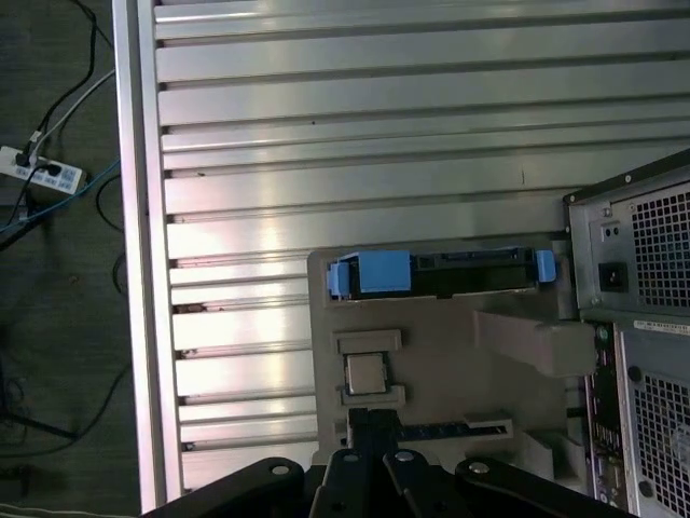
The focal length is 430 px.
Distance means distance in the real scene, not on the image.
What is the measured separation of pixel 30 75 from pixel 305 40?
4.135 feet

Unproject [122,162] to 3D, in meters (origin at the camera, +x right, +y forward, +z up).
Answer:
(-0.196, 0.378, 0.090)

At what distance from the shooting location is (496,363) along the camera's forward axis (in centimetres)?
37.2

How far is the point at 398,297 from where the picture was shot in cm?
22.3

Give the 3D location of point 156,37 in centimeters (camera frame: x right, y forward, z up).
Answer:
(-16.8, 38.4, 20.6)

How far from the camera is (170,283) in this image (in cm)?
37.9

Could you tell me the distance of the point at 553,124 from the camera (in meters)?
0.39

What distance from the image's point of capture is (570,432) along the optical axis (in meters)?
0.38

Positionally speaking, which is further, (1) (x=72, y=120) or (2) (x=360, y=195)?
(1) (x=72, y=120)

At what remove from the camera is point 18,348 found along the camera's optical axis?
1.19 metres

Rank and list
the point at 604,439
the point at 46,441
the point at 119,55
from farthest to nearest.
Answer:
the point at 46,441 → the point at 119,55 → the point at 604,439

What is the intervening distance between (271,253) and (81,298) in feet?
3.50

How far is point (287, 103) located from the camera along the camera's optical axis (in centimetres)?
38.5

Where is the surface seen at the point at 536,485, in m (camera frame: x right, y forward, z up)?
(0.047, 0.103, -0.054)

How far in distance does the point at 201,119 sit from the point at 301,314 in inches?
7.75

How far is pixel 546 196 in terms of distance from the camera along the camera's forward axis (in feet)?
1.27

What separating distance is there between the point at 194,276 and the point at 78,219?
105.1 cm

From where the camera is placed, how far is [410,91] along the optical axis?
0.39m

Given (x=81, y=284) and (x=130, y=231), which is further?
(x=81, y=284)

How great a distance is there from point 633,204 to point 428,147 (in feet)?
0.55

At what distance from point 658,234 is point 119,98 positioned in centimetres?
44.7

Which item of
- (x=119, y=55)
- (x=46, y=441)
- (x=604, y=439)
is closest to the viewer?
(x=604, y=439)
